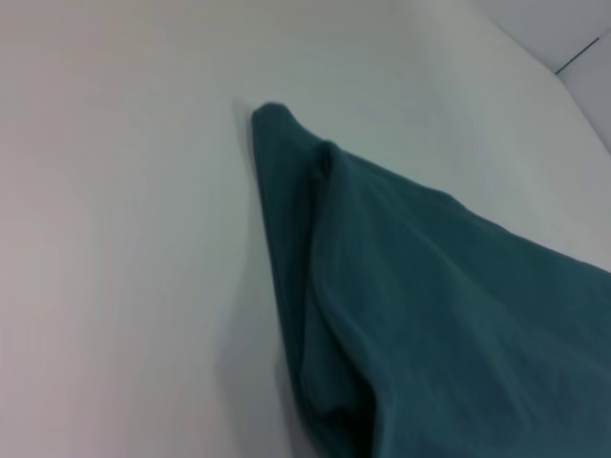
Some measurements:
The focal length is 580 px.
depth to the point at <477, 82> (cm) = 75.0
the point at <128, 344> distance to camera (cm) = 20.6
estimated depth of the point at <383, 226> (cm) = 35.5
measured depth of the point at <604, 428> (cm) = 38.9
